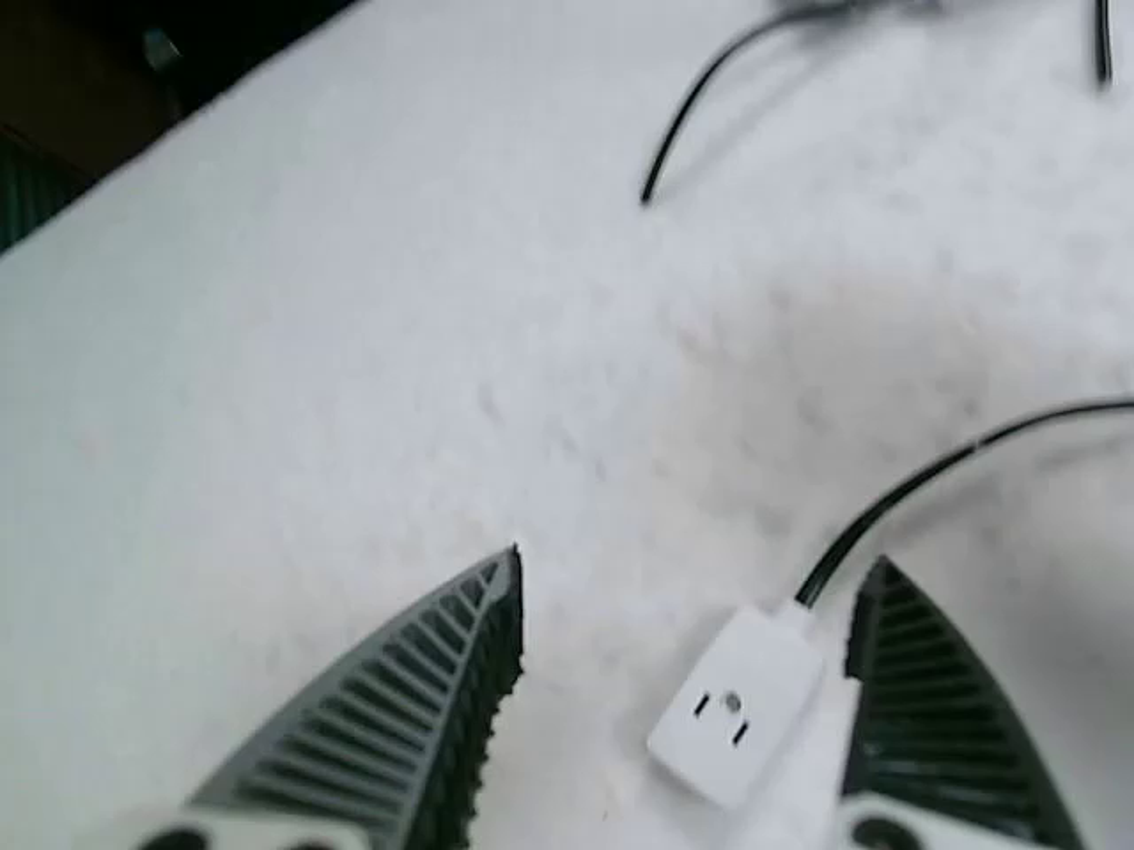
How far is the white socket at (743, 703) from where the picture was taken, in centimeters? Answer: Approximately 20.4 centimeters.
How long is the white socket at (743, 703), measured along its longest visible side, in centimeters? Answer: It measures roughly 5.4 centimeters.
